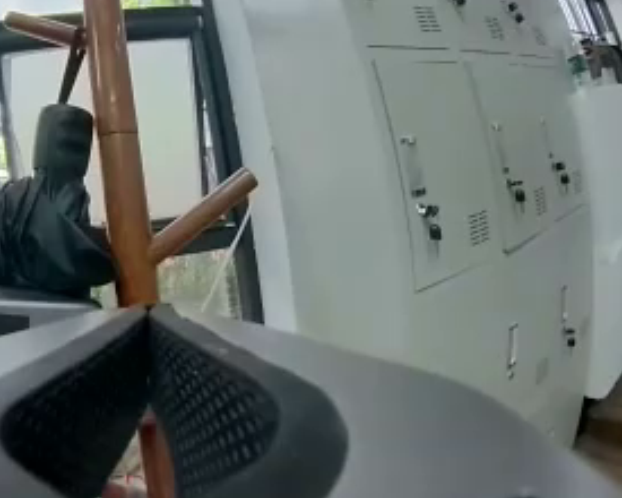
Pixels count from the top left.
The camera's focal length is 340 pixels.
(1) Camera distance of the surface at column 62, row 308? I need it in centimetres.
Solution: 15.3 centimetres
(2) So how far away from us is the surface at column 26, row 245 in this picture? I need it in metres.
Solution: 0.145 metres
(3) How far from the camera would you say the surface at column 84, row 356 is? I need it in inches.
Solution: 2.9 inches
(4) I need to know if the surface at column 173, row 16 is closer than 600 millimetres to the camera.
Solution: no
